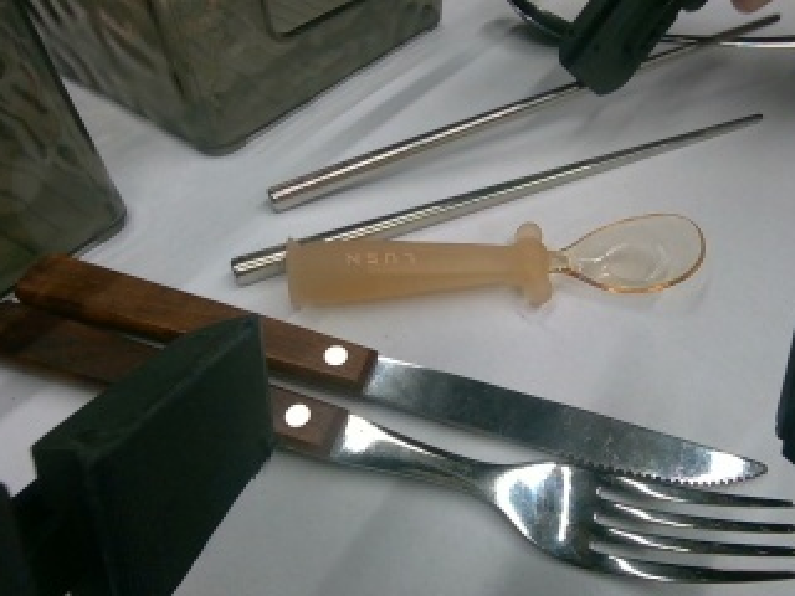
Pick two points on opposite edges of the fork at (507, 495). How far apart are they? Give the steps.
Physical size ≈ 12.2 cm
Edges: (289, 449), (785, 555)
Apparent size = √((785 - 289)² + (555 - 449)²) = 507 px
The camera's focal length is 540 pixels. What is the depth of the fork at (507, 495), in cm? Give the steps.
Depth = focal length · physical size / apparent size = 540 · 12.2 / 507 = 13.0 cm
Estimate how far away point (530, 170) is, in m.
0.21
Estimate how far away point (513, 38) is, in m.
0.28
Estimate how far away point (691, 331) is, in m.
0.17
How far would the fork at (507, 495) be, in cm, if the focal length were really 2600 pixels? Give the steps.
Depth = focal length · physical size / apparent size = 2600 · 12.2 / 507 = 62.6 cm
